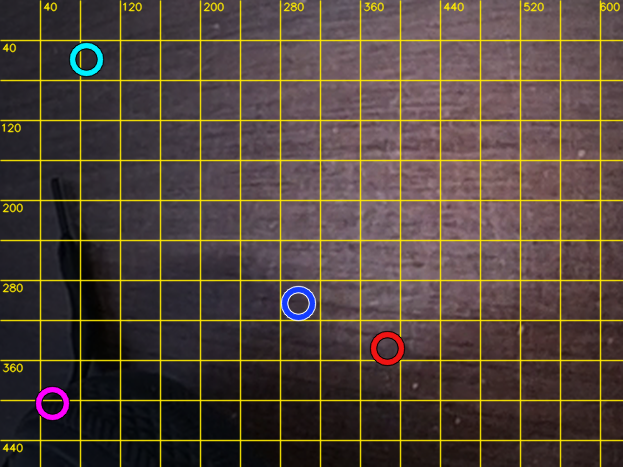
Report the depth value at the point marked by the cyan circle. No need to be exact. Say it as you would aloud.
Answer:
seventeen centimetres
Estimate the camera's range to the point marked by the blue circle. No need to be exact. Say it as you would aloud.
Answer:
thirteen centimetres
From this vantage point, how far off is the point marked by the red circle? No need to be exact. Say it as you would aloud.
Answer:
twelve centimetres
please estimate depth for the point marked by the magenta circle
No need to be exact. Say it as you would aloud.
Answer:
eleven centimetres
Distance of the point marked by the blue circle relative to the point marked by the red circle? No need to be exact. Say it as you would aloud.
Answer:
two centimetres
